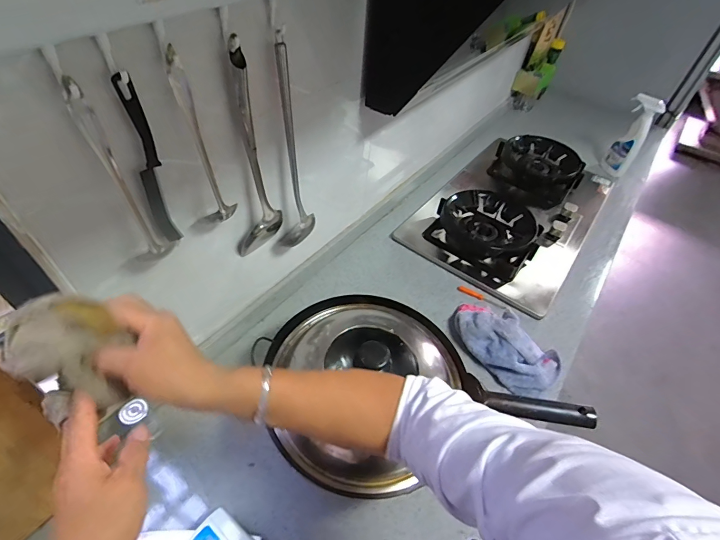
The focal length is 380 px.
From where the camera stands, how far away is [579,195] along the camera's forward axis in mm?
1217

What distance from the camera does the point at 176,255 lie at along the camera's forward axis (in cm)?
56.9

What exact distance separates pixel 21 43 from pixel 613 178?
1.513 metres

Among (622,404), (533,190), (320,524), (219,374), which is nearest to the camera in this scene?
(219,374)

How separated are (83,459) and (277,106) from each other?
0.502m

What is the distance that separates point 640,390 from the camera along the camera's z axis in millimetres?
1497

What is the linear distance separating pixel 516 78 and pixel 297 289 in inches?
53.20

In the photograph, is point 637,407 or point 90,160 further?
point 637,407

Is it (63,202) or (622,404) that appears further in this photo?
(622,404)

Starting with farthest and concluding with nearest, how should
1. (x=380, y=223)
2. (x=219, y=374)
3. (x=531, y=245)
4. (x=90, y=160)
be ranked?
(x=380, y=223) > (x=531, y=245) > (x=90, y=160) > (x=219, y=374)

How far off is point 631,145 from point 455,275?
32.48 inches

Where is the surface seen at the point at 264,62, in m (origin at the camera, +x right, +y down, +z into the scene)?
(-0.135, -0.292, 0.531)

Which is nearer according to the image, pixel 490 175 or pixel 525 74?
pixel 490 175

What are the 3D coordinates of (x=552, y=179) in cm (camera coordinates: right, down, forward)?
(59.8, -28.0, 117.3)

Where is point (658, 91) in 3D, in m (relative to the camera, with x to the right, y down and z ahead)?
(1.523, -0.912, 1.927)

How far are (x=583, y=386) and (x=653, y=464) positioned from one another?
31.5cm

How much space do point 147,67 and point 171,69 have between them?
0.024 m

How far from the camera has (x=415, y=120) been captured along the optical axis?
1.253 m

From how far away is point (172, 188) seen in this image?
50.0 centimetres

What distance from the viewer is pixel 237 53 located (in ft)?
1.537

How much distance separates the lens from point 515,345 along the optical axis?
0.758 m

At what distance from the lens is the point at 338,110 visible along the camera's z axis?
28.83 inches

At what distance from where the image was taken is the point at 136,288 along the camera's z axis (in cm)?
52.5
